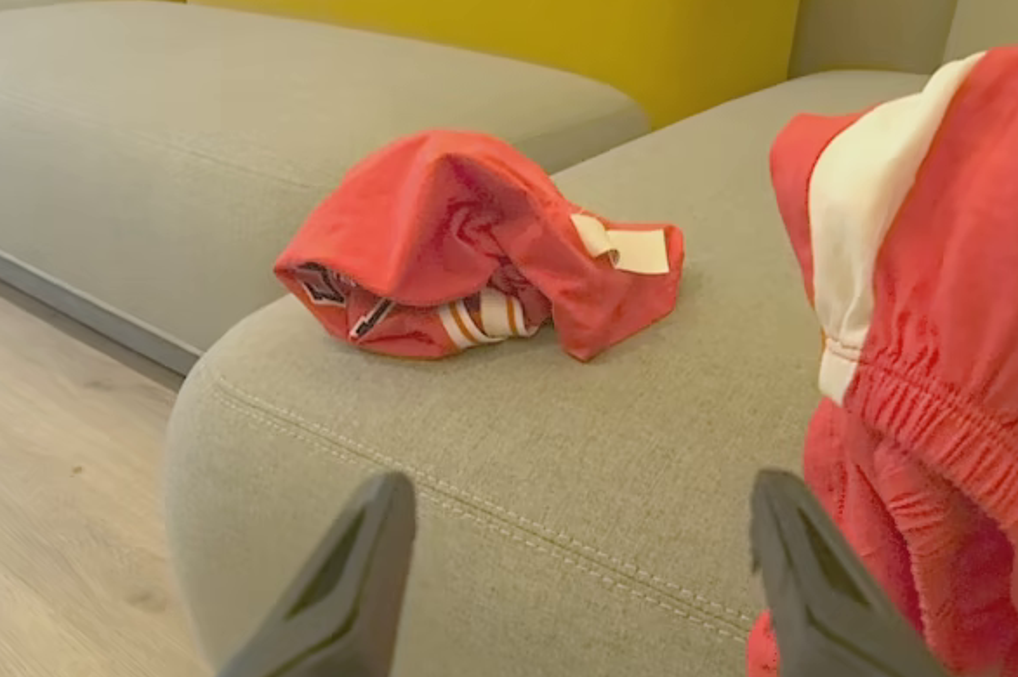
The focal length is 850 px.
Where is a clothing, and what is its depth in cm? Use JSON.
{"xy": [469, 242], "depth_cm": 43.0}
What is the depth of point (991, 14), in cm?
129.2
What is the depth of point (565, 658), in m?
0.362
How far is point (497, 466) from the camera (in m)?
0.398
